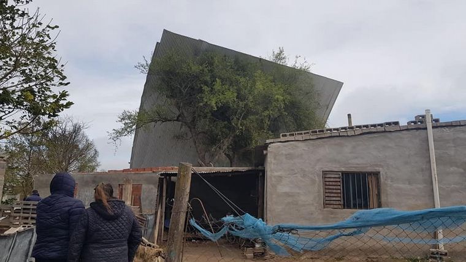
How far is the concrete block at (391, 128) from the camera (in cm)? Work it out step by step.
Edge pixels: (384, 129), (399, 127)
True span ≈ 38.1 cm
Span in the image = sqrt((399 - 384)^2 + (129 - 127)^2) = 15 px
Focal length ≈ 360 px
Depth = focal length * true span / span in the image = 360 * 38.1 / 15 = 914.4 cm
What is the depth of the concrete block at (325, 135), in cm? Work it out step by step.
Edge pixels: (317, 136), (332, 134)
True span ≈ 38.8 cm
Span in the image = sqrt((332 - 317)^2 + (136 - 134)^2) = 15 px
Depth = focal length * true span / span in the image = 360 * 38.8 / 15 = 931.2 cm
